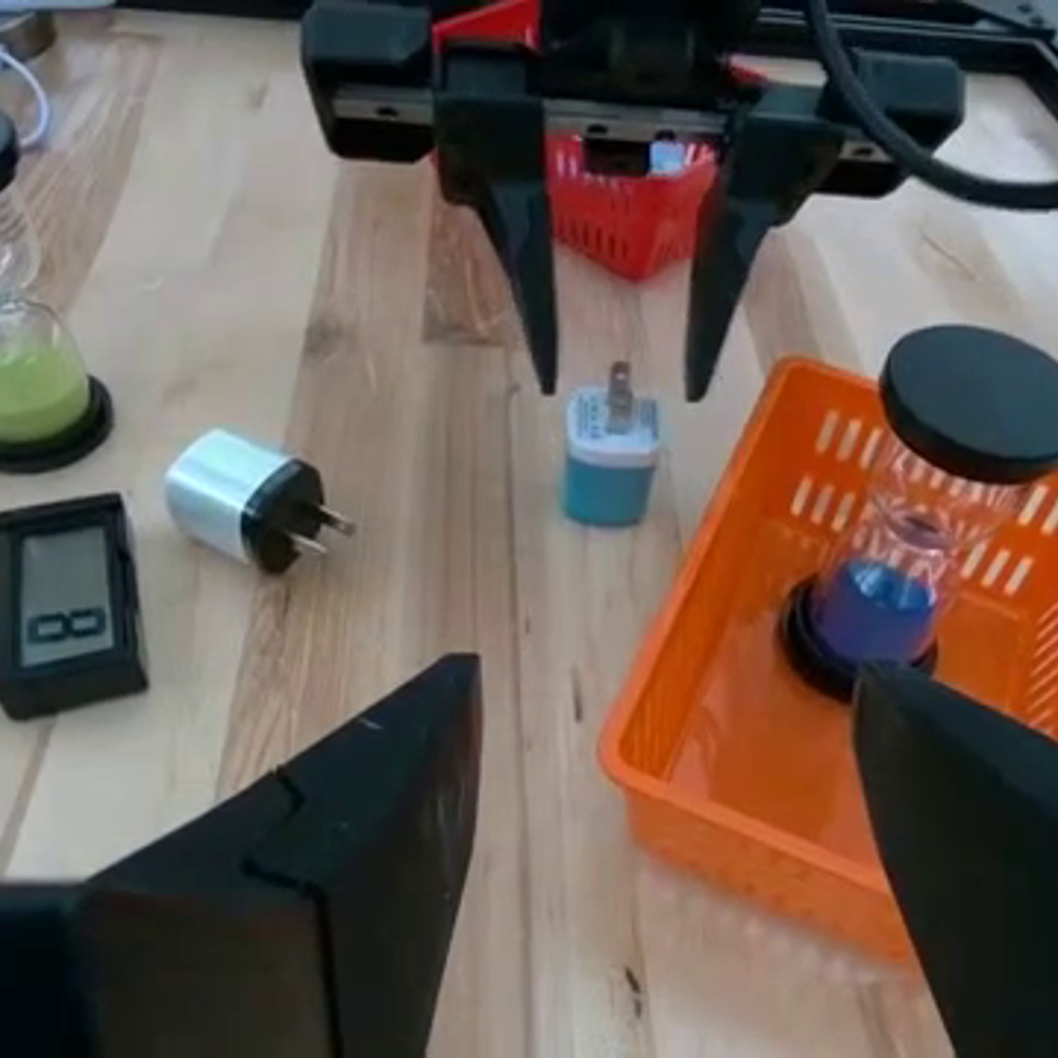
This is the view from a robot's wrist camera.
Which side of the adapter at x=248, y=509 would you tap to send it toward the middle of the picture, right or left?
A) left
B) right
A

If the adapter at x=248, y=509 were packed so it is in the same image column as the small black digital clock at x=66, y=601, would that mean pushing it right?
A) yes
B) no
B

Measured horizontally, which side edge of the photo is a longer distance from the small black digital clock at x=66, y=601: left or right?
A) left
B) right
B

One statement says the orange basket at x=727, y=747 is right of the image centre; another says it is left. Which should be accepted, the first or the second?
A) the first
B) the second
A

